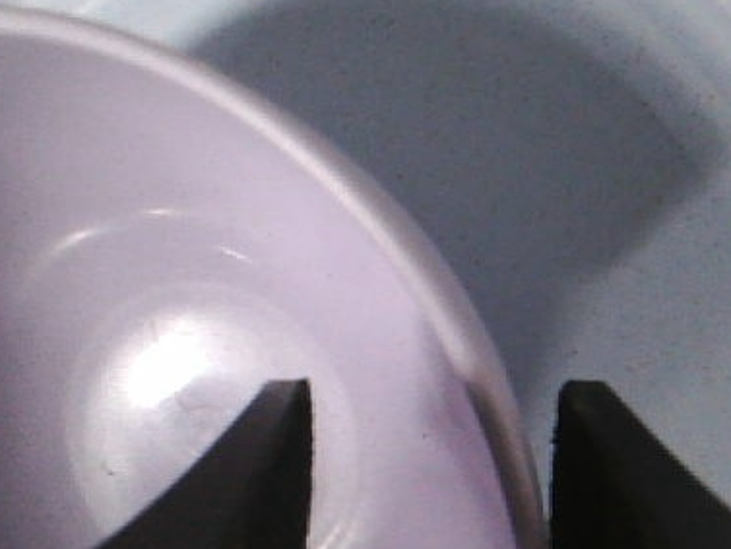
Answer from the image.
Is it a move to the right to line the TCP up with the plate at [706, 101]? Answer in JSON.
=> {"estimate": true}
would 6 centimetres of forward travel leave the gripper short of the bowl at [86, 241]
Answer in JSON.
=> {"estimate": false}
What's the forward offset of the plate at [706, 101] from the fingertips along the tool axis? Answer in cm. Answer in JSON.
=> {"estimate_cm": 2.7}
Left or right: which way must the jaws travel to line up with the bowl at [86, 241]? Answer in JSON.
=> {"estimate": "left"}
